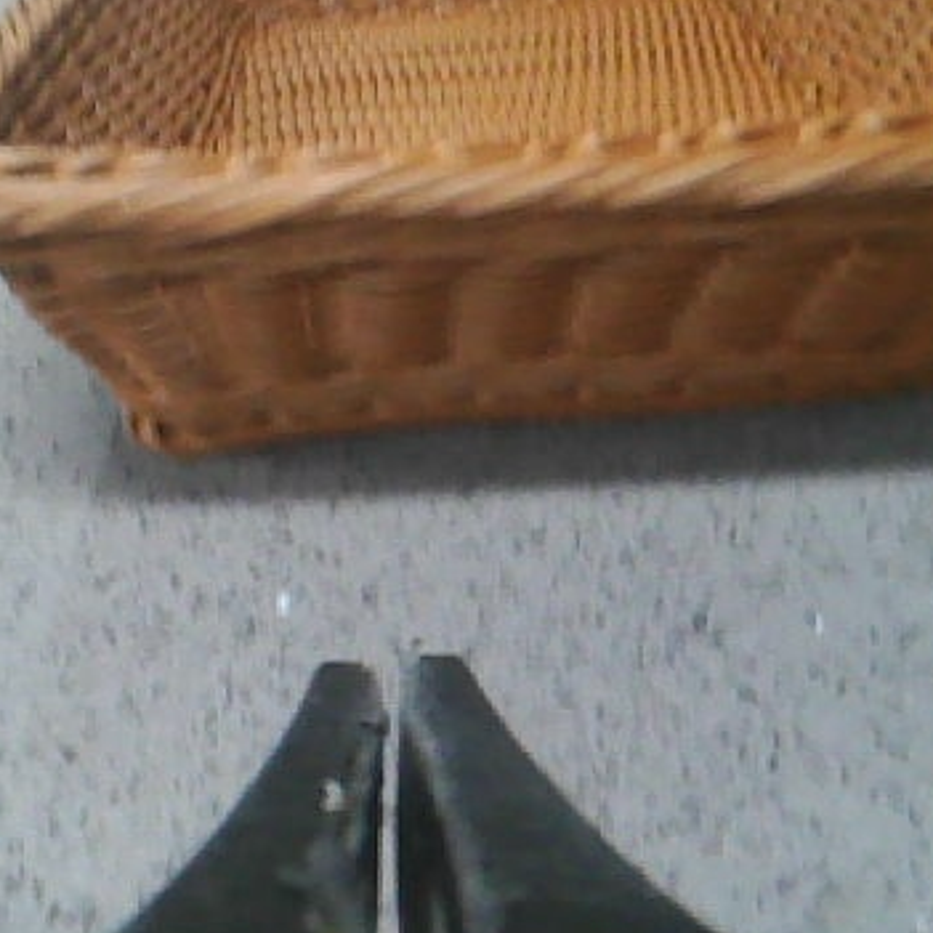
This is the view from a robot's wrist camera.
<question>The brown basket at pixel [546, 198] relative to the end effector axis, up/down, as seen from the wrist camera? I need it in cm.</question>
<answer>3.6 centimeters up.</answer>
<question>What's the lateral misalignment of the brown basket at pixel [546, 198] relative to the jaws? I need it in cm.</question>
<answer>2.8 centimeters right.</answer>
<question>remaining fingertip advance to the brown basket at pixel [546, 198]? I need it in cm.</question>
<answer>10.6 centimeters.</answer>
